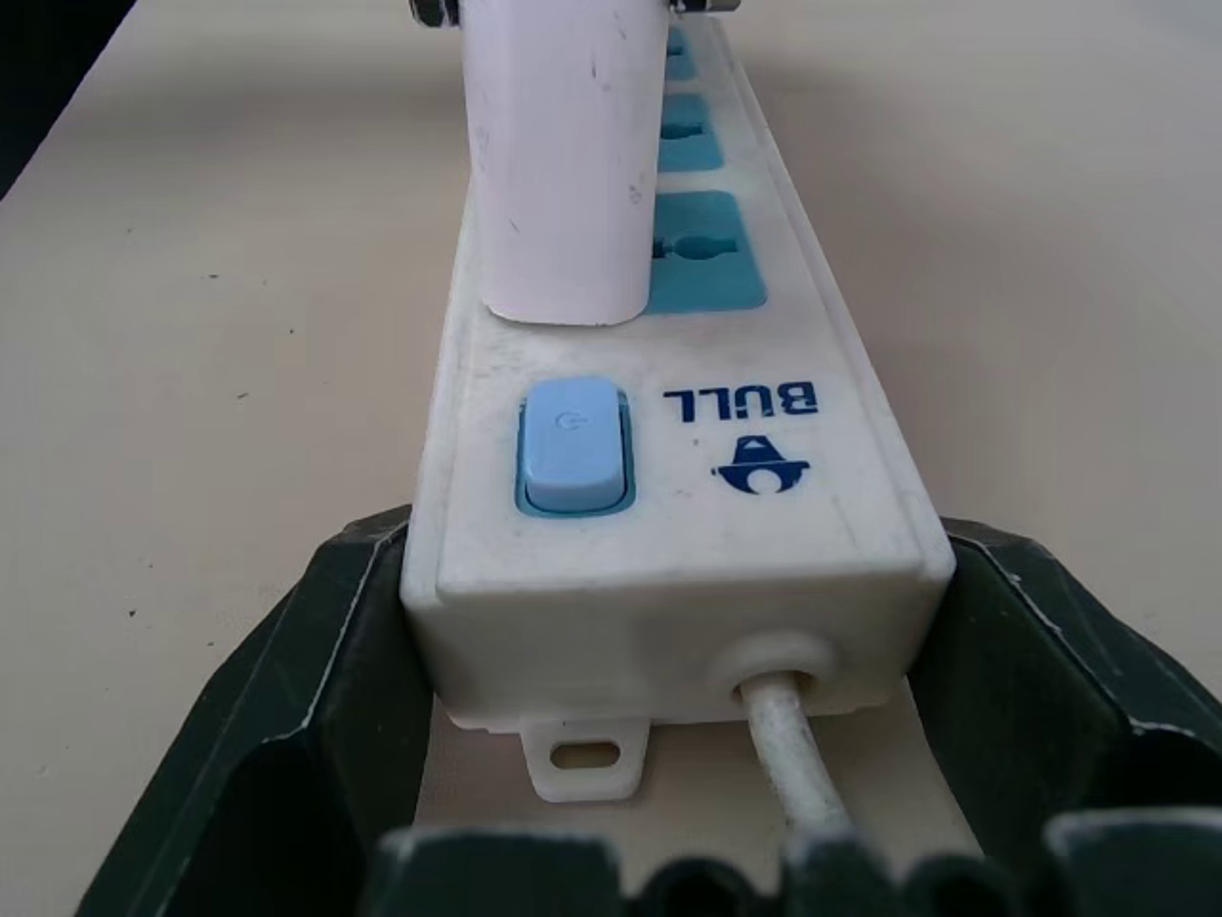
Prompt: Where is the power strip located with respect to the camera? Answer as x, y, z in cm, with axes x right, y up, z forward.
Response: [1.4, -0.8, 7.4]

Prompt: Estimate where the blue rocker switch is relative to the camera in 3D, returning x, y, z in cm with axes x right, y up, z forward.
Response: [-0.3, -0.2, 7.6]

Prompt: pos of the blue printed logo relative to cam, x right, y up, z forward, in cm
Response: [1.6, 0.0, 8.2]

